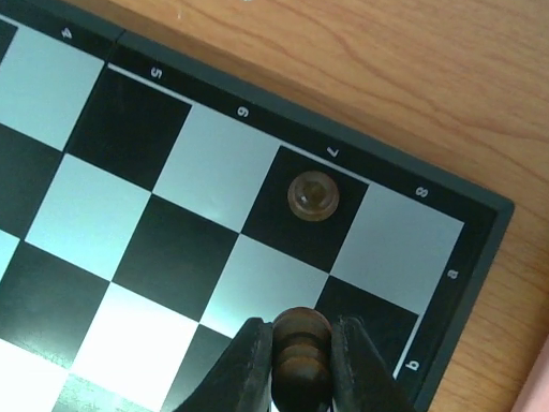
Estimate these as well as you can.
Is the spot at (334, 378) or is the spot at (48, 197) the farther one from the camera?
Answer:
spot at (48, 197)
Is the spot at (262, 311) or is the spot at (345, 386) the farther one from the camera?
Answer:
spot at (262, 311)
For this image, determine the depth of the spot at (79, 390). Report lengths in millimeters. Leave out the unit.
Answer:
140
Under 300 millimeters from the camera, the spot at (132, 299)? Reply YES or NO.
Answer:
YES
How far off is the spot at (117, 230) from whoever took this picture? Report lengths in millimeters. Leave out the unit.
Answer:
139
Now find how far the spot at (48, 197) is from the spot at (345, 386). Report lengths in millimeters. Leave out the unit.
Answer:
118
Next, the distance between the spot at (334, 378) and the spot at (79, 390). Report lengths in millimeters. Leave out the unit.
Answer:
98
